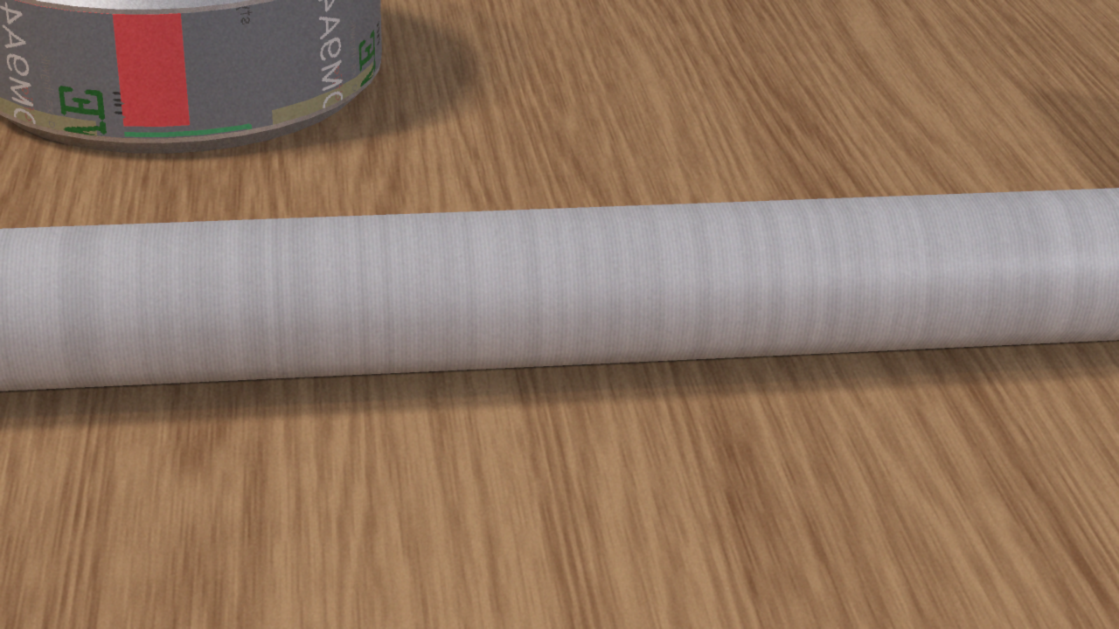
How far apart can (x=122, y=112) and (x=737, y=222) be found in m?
0.13

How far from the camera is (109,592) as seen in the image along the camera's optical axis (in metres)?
0.25

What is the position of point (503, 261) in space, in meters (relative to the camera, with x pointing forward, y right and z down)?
(0.290, -0.008, -0.008)

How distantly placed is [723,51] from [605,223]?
143mm

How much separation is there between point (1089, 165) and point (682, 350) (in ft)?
0.40

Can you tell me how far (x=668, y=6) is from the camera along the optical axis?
453mm

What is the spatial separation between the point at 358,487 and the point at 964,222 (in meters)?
0.10

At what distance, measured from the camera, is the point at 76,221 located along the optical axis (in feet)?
1.15

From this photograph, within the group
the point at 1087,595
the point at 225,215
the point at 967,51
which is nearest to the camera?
the point at 1087,595

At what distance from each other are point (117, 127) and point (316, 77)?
0.130 feet

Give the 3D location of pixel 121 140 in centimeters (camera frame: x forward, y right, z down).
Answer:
(37.0, -8.4, -3.3)

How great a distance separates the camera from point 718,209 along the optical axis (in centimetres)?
30.0

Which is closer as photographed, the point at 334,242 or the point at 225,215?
the point at 334,242

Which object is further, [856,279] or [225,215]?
[225,215]

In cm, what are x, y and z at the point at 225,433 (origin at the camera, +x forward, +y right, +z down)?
(28.8, -5.0, 1.8)

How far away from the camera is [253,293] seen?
0.935 ft

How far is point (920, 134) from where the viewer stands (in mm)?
390

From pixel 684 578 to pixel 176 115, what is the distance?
0.522 ft

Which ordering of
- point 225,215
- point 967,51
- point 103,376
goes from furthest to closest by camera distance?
point 967,51 → point 225,215 → point 103,376

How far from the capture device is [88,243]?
0.939ft

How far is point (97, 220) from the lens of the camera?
0.35 m

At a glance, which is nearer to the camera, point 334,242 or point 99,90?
point 334,242

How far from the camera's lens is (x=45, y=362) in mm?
285
